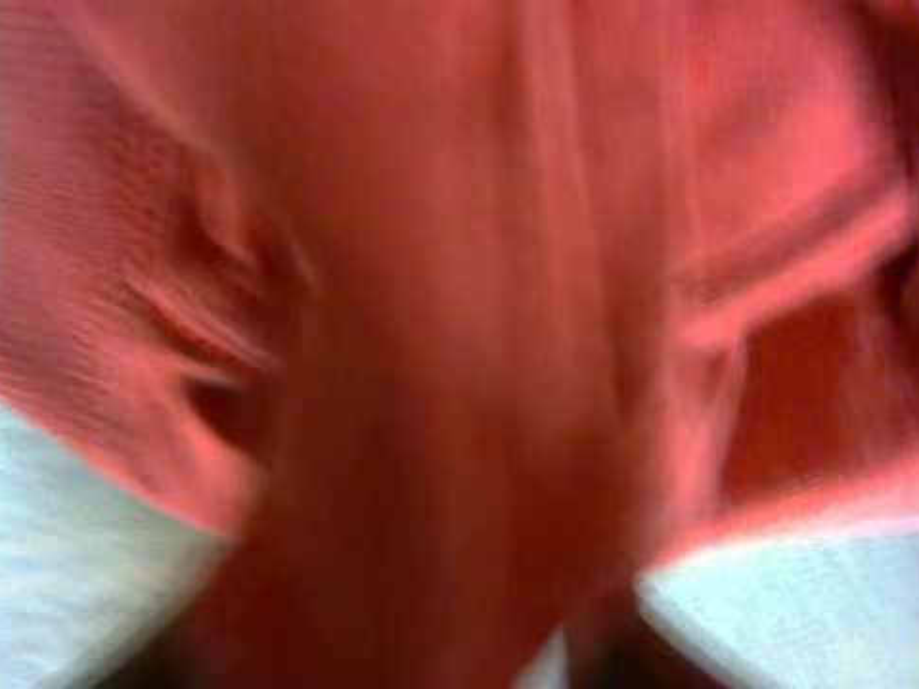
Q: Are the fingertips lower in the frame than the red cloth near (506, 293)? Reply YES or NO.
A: YES
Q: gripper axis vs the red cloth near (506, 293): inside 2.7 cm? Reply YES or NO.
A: NO
